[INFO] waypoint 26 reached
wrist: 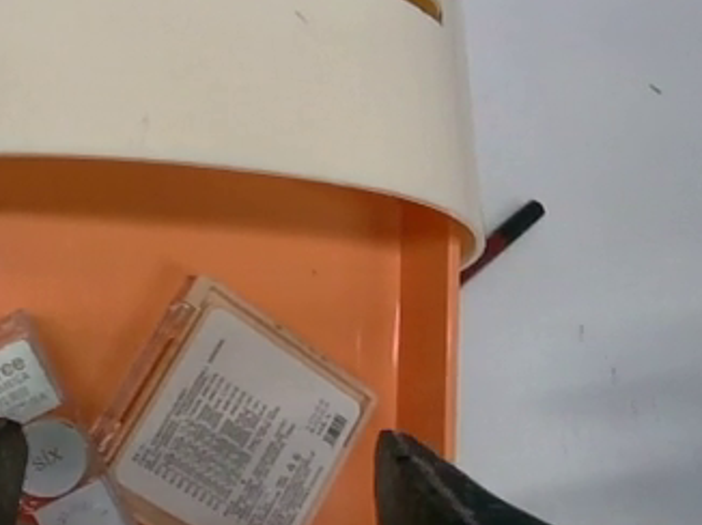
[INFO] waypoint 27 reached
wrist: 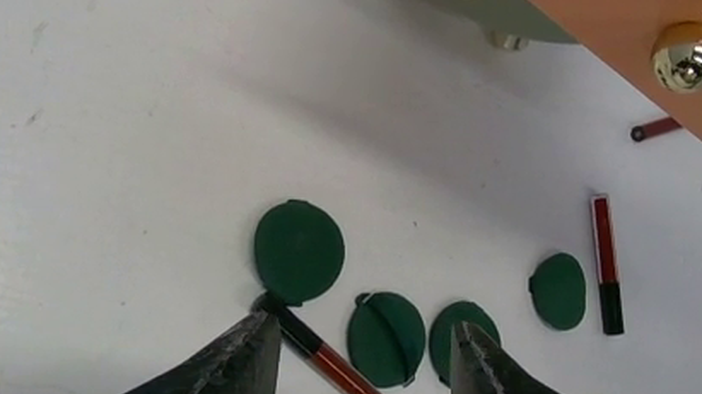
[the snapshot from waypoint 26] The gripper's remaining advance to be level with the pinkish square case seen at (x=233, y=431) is 5.7 centimetres.
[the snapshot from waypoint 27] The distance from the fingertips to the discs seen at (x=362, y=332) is 21.5 centimetres.
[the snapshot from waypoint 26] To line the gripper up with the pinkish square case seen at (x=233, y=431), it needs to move 0.7 centimetres right.
